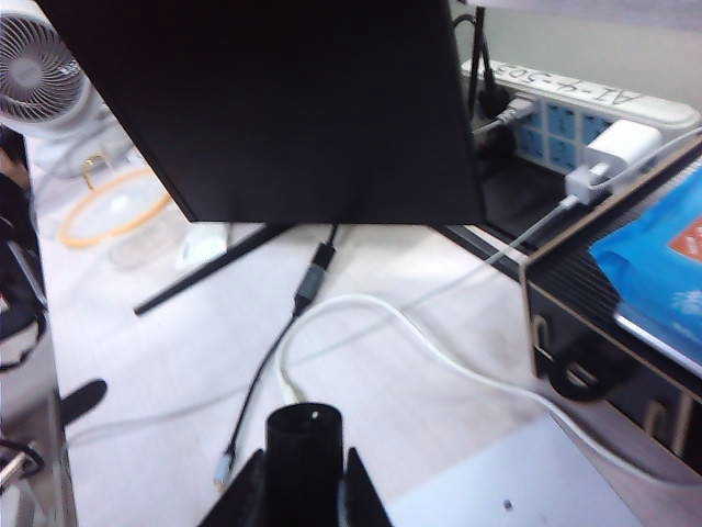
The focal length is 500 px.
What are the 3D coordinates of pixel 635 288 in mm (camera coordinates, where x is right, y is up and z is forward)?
(137, -13, 247)

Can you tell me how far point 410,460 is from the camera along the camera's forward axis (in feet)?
1.192

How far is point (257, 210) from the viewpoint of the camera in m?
0.551

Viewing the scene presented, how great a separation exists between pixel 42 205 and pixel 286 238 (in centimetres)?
57.9

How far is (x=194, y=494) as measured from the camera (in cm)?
39.5

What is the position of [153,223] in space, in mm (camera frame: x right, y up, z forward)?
(-302, 57, 741)

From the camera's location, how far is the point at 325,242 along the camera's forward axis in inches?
23.02

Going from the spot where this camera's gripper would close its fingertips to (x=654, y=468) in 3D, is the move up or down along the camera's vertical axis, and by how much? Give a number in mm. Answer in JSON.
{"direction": "down", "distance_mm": 92}

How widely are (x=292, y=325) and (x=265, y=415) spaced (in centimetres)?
9.6

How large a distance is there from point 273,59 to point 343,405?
0.284 meters

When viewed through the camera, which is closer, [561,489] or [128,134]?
[561,489]

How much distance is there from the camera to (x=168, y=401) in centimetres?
47.6

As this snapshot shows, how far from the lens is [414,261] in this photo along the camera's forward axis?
515 mm

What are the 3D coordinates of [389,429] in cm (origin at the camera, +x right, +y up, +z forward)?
(2.5, -13.0, 38.6)

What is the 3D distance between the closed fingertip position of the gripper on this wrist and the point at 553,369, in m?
0.242

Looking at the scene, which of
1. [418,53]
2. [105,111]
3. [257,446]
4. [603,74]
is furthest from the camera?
[105,111]

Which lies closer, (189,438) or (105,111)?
(189,438)

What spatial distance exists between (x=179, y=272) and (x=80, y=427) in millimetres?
209

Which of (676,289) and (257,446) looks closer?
(676,289)

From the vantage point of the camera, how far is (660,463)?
0.313 meters

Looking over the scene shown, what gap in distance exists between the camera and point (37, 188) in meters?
0.988

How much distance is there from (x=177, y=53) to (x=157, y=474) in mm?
354

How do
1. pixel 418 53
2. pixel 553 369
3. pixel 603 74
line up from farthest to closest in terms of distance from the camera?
pixel 603 74 > pixel 418 53 > pixel 553 369

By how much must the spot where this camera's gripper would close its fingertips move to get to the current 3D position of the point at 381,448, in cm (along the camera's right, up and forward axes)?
(2.7, -10.3, 28.1)

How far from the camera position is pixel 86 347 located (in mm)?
574

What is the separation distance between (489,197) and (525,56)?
15.4 centimetres

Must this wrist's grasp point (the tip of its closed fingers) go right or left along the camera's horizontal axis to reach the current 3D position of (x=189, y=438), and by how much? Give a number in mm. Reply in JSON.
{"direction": "left", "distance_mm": 137}
